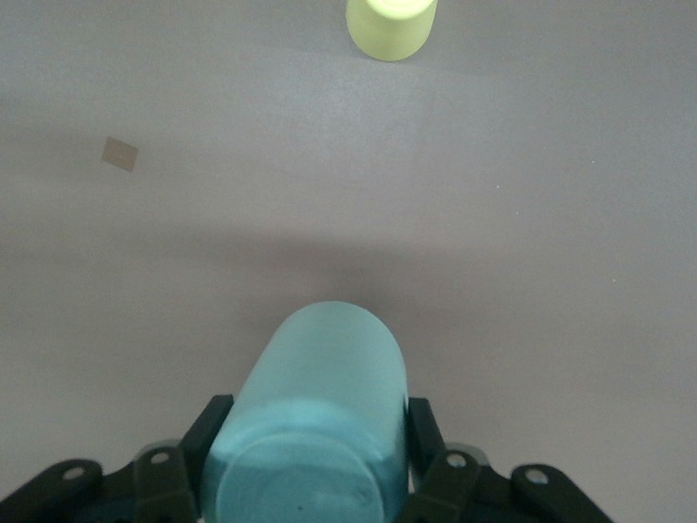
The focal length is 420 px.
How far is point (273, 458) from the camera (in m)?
0.115
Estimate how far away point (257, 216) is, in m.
0.404
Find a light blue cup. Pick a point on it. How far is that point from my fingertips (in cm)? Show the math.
Where the fingertips would meet: pixel (323, 416), depth ≈ 16.4 cm
Light blue cup: pixel (308, 449), depth ≈ 11.4 cm
Forward = object depth - fingertip depth = 11.4 - 16.4 = -5.0 cm
Right of the fingertips ≈ -0.1 cm
Down from the fingertips ≈ -0.9 cm
Straight-line distance = sqrt(forward^2 + right^2 + down^2) = sqrt((-5.0)^2 + (-0.1)^2 + (-0.9)^2) = 5.1 cm
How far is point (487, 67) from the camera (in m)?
0.374
